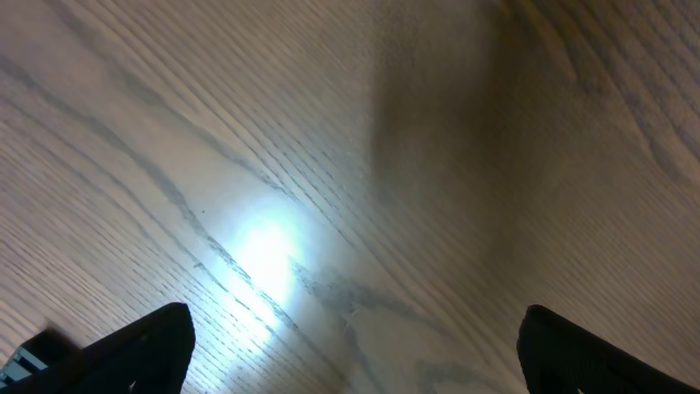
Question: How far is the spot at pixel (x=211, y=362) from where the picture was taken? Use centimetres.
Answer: 26.8

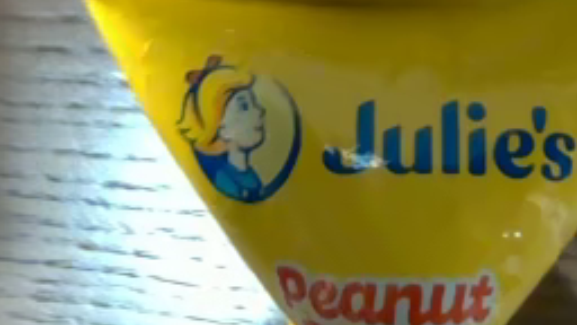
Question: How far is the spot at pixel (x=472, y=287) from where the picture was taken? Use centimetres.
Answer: 6.9

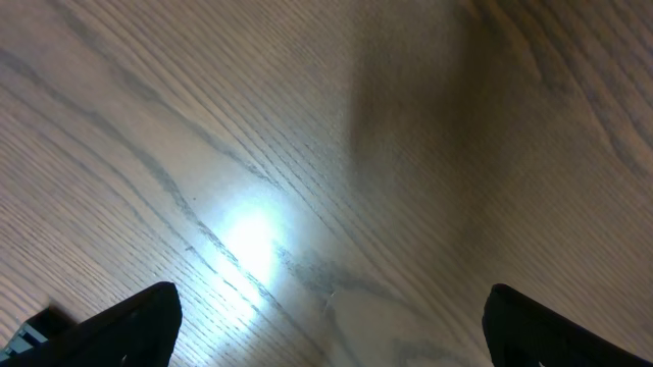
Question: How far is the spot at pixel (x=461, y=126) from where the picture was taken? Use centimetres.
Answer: 24.0

